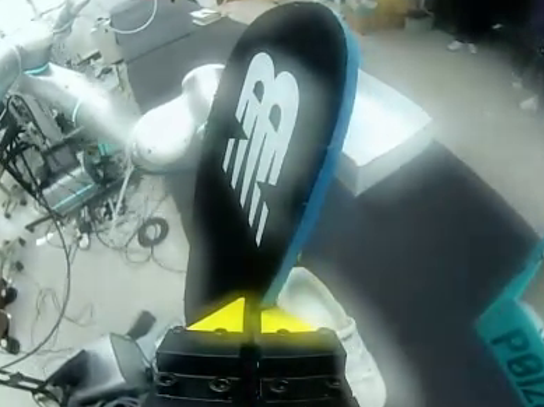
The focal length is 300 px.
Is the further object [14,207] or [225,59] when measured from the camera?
[14,207]

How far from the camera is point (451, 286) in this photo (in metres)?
0.503

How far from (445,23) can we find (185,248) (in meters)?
3.954

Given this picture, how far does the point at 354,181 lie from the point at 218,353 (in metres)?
0.591

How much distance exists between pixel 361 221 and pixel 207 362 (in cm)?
58.8

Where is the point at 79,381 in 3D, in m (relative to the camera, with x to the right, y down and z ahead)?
(-0.754, 0.724, 0.832)

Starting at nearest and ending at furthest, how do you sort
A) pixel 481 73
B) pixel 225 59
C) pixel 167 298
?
pixel 225 59 → pixel 167 298 → pixel 481 73

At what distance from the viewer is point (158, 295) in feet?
4.542

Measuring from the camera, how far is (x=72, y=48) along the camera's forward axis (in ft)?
9.846

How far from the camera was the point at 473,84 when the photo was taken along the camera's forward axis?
2097 mm

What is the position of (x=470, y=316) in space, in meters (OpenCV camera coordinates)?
(0.394, 0.226, 0.456)

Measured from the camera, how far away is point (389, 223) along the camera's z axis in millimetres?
610

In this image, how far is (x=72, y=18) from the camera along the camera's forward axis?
96.0 centimetres

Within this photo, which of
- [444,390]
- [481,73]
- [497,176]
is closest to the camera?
[444,390]

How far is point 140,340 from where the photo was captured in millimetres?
1143

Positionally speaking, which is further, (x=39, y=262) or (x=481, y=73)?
(x=481, y=73)

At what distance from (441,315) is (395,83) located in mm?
2250

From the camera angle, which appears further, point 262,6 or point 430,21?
point 262,6

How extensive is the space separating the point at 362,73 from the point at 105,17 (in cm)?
399.8

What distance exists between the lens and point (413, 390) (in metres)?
0.405

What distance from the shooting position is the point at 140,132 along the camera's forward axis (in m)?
0.428

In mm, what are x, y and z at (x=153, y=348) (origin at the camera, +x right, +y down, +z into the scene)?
(-512, 646, 1111)

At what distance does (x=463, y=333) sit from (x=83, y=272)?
1.878 m
